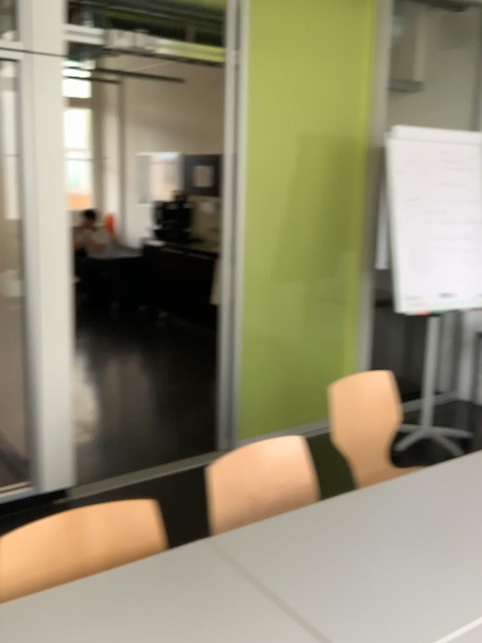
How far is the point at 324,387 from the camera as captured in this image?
177 inches

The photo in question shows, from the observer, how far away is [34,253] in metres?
3.67

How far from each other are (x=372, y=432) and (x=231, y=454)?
1.02 m

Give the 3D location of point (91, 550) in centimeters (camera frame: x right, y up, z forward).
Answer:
(-36, -56, 169)

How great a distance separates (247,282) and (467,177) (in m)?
1.48

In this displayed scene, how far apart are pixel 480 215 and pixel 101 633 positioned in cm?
356

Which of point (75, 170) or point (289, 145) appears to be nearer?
point (75, 170)

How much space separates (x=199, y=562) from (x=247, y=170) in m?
2.64

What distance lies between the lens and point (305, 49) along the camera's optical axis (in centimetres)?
391

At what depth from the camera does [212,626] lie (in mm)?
1410

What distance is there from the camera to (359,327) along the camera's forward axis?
4.59 m

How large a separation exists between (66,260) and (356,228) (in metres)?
1.93

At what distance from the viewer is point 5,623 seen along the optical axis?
4.61 ft

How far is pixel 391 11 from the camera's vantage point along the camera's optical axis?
469 cm

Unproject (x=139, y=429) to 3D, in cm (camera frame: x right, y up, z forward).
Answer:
(-65, -69, 444)

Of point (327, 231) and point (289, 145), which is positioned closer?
point (289, 145)

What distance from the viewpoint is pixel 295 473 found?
219cm

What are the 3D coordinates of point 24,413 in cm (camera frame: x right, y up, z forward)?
(-124, -52, 395)

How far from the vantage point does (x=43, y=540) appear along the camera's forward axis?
5.37 ft

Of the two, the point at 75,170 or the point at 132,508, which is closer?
the point at 132,508

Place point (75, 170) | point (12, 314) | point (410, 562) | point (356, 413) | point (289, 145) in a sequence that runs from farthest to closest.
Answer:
point (12, 314) > point (289, 145) > point (75, 170) > point (356, 413) > point (410, 562)

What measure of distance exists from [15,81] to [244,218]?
4.68 feet

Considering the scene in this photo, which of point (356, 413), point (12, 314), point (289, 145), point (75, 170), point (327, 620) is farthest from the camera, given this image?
point (12, 314)
